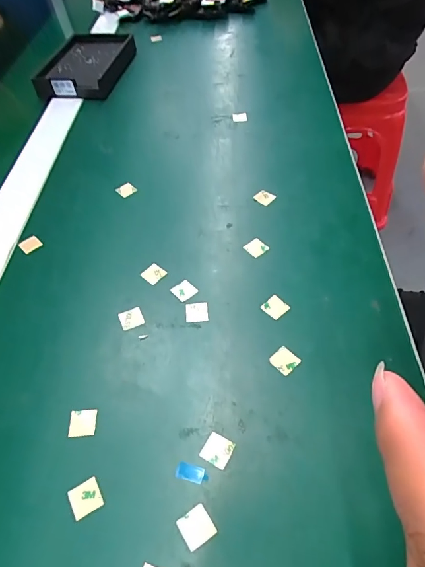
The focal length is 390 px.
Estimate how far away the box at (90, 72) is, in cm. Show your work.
Opposite edges: (37, 95), (133, 36)
True span ≈ 14.8 cm
Span in the image = sqrt((133 - 37)^2 + (95 - 36)^2) = 113 px
Distance = focal length * true span / span in the image = 390 * 14.8 / 113 = 51.1 cm
